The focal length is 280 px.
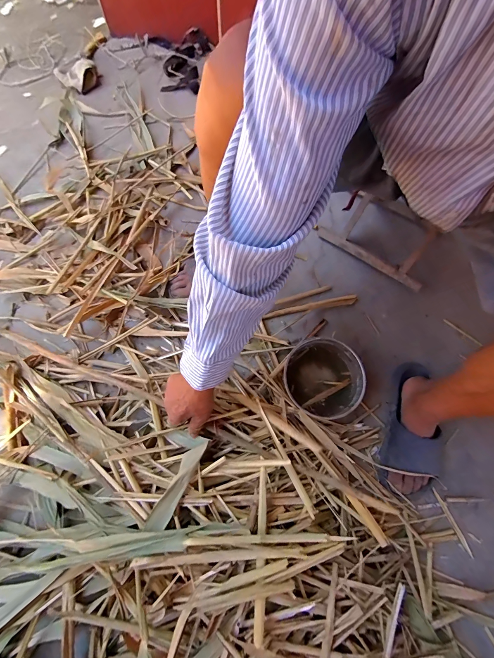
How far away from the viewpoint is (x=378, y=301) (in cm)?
69.8

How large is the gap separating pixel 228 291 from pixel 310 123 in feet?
0.549

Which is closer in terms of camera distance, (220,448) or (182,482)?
(182,482)

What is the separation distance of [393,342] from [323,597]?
516mm

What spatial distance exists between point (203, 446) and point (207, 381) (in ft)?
0.509

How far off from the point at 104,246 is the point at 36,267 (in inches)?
7.96

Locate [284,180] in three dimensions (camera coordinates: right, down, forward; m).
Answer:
(0.031, -0.121, 0.231)

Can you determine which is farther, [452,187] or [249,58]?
[452,187]

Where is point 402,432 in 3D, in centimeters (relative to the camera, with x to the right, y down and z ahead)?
(32.6, 21.7, 59.7)

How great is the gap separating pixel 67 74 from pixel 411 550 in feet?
5.786

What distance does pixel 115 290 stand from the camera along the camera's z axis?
69.0 cm

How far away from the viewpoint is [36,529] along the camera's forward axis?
531 mm

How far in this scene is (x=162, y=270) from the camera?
702 mm

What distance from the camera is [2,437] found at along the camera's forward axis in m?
0.597

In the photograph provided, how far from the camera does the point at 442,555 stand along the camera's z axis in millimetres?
547

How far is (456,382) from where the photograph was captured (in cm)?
45.1

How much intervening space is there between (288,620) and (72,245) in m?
0.919

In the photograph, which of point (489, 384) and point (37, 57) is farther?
point (37, 57)

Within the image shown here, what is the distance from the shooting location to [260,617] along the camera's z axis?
408 mm

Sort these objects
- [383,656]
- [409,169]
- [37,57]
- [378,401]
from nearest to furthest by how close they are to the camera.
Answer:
[409,169] → [383,656] → [378,401] → [37,57]

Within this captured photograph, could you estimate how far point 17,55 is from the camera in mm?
1211

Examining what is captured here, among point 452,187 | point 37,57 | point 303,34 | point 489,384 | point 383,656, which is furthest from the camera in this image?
point 37,57

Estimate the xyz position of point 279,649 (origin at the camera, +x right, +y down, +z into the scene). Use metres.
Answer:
(0.048, 0.478, 0.424)
